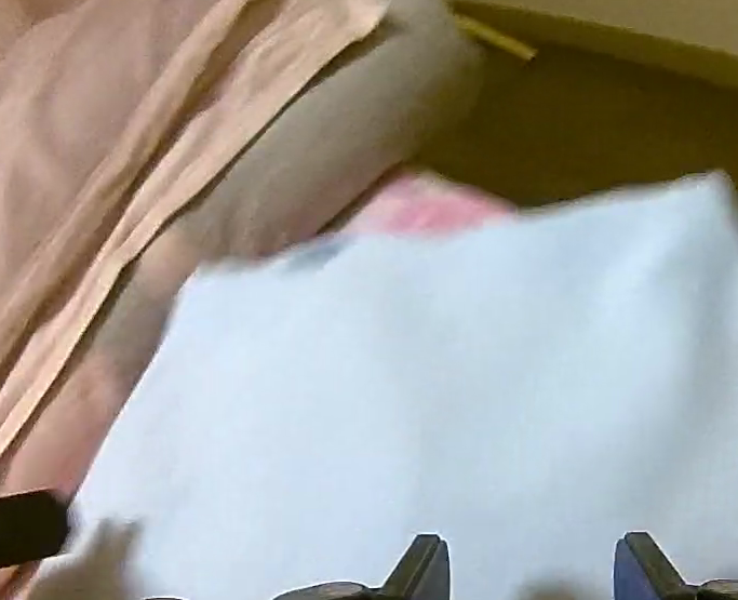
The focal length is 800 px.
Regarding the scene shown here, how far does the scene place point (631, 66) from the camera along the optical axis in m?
1.462

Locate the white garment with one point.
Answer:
[504, 389]

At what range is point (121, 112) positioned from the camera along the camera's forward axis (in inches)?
19.68

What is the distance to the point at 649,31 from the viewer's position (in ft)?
4.808

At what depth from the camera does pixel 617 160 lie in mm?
1291

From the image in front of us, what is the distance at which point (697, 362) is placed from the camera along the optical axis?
0.617 feet

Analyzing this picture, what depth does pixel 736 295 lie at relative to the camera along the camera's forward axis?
19.9cm
